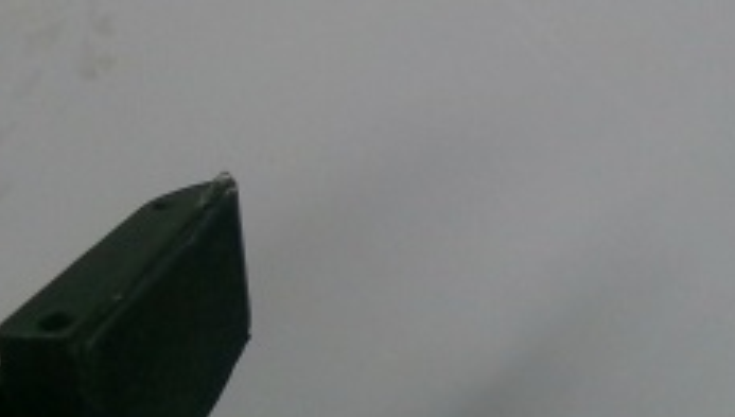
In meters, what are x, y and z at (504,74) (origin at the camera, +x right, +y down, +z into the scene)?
(0.044, -0.043, 0.216)

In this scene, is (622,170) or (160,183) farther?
(160,183)

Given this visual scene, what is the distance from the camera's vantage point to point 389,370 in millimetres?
163

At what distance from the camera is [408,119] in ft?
0.689

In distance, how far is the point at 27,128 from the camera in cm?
23.2

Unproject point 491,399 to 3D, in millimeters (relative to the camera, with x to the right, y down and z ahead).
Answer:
(28, 43, 155)

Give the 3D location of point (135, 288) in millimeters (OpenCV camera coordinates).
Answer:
(-23, 8, 74)

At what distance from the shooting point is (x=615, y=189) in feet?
0.598

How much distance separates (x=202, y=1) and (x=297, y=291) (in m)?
0.134

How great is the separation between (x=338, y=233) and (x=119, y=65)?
11.0cm

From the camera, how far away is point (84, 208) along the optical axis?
0.209 meters

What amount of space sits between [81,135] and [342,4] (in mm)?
96

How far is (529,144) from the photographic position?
19.7 cm

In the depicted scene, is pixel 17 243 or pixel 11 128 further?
pixel 11 128

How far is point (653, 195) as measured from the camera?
7.05 inches

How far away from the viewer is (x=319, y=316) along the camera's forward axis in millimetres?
175

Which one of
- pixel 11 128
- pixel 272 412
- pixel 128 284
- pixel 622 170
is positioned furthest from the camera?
pixel 11 128

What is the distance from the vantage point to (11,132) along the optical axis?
233 mm

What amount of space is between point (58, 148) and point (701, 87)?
0.652ft

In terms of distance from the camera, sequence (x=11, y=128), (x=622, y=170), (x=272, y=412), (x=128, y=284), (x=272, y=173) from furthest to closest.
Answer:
(x=11, y=128), (x=272, y=173), (x=622, y=170), (x=272, y=412), (x=128, y=284)

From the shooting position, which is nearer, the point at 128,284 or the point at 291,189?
the point at 128,284

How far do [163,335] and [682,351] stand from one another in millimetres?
121
